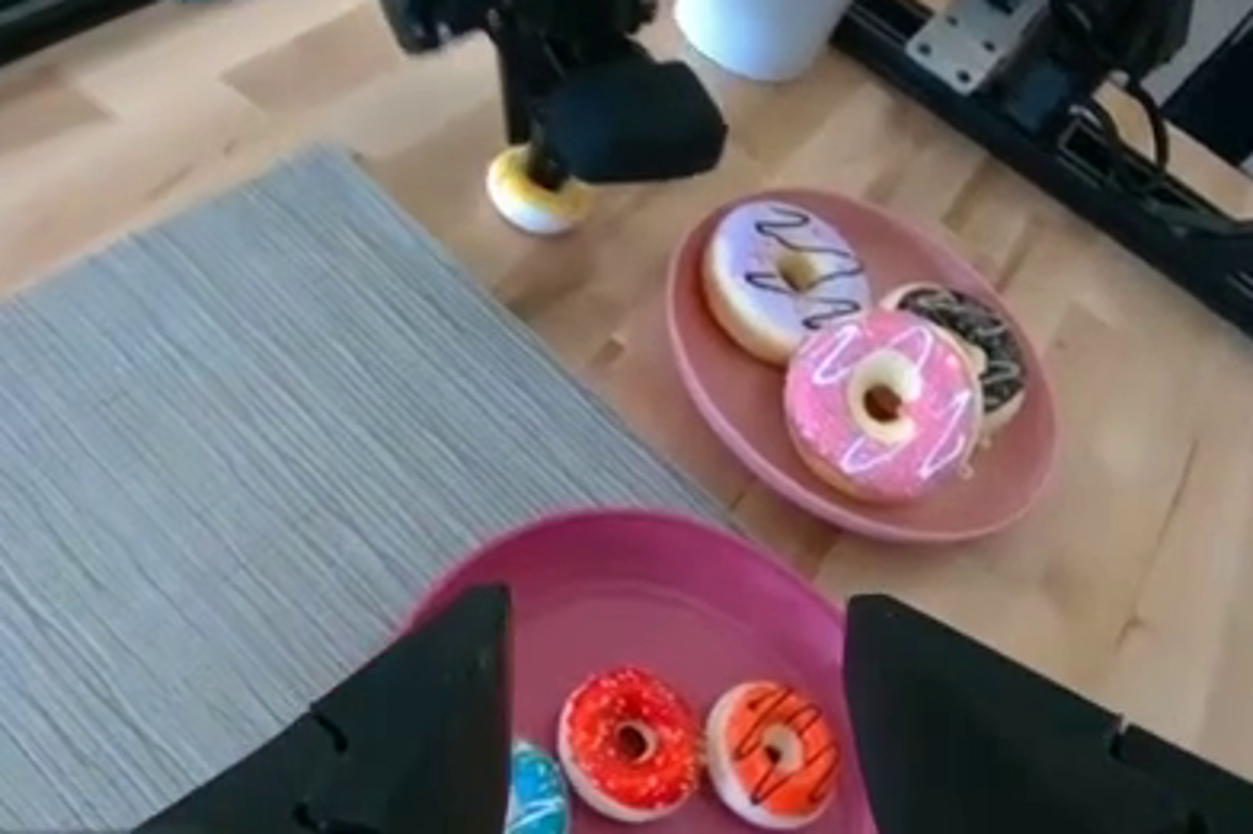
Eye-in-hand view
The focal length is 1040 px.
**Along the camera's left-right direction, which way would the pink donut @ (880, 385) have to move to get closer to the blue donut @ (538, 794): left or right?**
left

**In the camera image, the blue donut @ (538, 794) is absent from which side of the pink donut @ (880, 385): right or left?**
right

